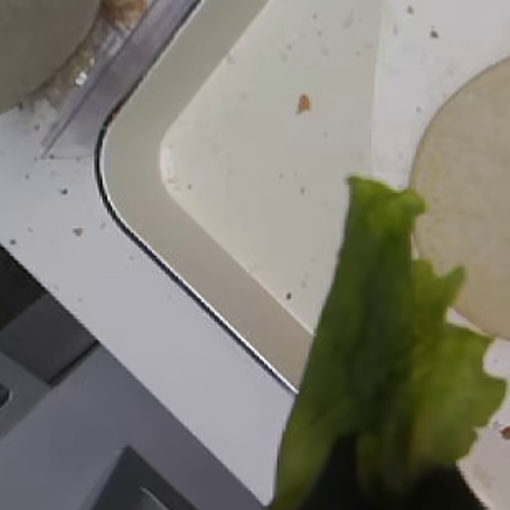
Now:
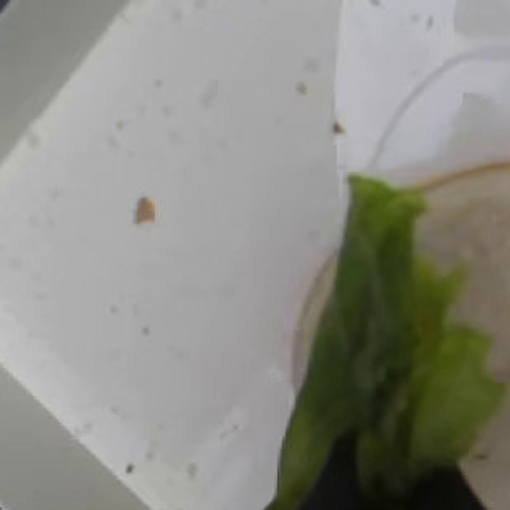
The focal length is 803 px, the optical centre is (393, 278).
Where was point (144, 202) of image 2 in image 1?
[303, 97]
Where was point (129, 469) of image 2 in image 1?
[288, 296]
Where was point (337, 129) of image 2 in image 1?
[434, 35]
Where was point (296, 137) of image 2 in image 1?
[407, 43]
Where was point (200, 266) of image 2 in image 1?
[341, 140]
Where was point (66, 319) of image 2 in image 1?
[247, 188]
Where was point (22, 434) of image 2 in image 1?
[217, 270]
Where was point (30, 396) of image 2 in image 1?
[219, 248]
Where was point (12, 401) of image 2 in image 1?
[208, 250]
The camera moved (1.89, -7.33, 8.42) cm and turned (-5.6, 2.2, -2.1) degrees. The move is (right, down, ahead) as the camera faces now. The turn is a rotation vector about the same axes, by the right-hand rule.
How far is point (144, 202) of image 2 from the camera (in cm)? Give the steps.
Same point in image 1: (303, 97)
Lens distortion: small
With the camera's turn undone = (303, 97) rotated by (5.6, -2.2, 2.1) degrees = (277, 7)
Parallax in y = 7 − 202 = -195 px
Pixels from centre = 7 − 278 = -271 px
Depth = (focal length × move down − pixels from centre × move ahead) ÷ parallax = (803 × (-7.33) − (-271) × 8.42) ÷ (-195) = (-5885.99 − (-2281.82)) ÷ (-195) = -3604.17 ÷ (-195) = 18.5 cm
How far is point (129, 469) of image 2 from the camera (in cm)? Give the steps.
Same point in image 1: (288, 296)
Lens distortion: small
With the camera's turn undone = (288, 296) rotated by (5.6, -2.2, 2.1) degrees = (257, 213)
Parallax in y = 213 − 469 = -256 px
Pixels from centre = 213 − 278 = -65 px
Depth = (focal length × move down − pixels from centre × move ahead) ÷ parallax = (803 × (-7.33) − (-65) × 8.42) ÷ (-256) = (-5885.99 − (-547.3)) ÷ (-256) = -5338.69 ÷ (-256) = 20.9 cm
